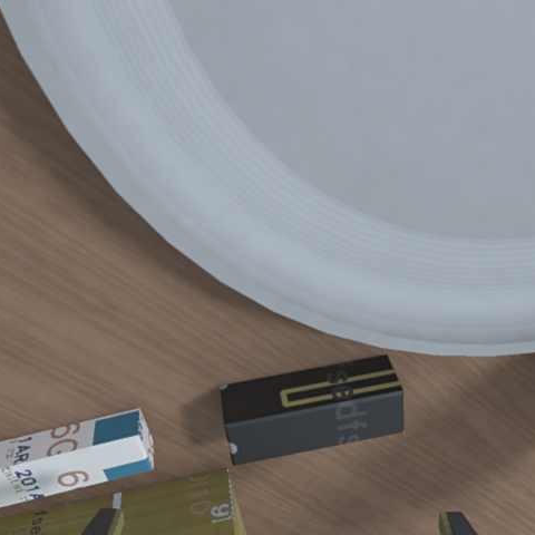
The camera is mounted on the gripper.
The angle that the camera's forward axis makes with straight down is 33°.
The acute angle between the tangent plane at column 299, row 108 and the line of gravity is 90°.
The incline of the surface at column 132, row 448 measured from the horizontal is 0°.
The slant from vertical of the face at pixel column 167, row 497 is 0°.
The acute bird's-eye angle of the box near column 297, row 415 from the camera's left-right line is 7°.
